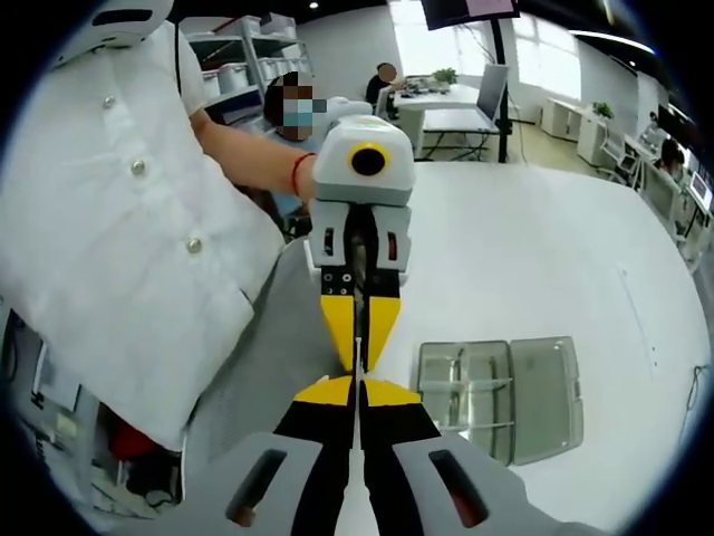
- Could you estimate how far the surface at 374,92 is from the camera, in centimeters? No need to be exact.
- About 252 cm.
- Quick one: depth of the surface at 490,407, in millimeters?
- The camera is 229 mm from the surface at 490,407.
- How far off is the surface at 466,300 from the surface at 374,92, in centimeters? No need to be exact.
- Around 333 cm.
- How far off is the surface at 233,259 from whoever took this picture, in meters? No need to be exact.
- It's roughly 0.19 m from the lens.
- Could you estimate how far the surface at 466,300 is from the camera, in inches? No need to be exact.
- 13 in or so.
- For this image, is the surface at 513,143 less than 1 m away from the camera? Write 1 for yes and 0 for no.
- 0
